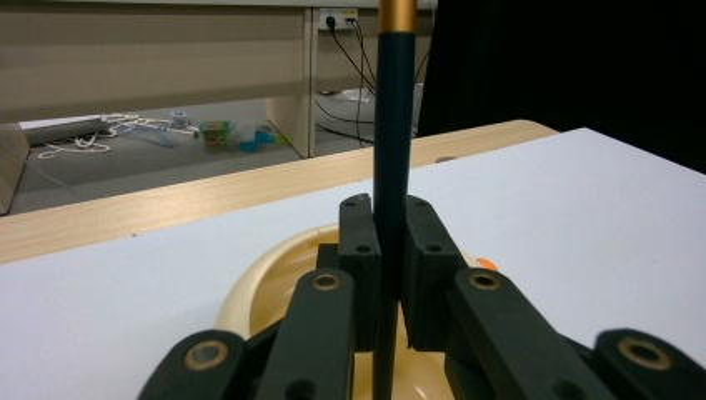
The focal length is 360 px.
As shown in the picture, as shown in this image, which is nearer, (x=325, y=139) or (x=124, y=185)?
(x=124, y=185)

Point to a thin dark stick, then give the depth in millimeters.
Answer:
(393,125), 85 millimeters

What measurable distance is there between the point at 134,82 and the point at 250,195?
120.3cm

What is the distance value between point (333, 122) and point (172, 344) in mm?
2016

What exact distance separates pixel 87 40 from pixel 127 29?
0.124 m

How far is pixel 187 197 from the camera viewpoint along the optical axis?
352 millimetres

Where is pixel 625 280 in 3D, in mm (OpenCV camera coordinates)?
(208, 61, 274)

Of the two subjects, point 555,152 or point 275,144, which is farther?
point 275,144

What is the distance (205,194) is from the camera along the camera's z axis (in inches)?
14.10

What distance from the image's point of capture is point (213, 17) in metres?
1.265

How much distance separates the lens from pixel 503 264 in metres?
0.279

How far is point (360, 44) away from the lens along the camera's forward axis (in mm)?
1520

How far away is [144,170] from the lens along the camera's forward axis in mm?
1604

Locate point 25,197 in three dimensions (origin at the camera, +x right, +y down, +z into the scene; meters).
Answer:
(-1.266, -0.011, 1.387)

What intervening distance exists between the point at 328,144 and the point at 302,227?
64.71 inches

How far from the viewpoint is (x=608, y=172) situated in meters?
0.427

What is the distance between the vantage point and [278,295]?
13.4cm

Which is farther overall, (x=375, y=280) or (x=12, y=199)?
(x=12, y=199)
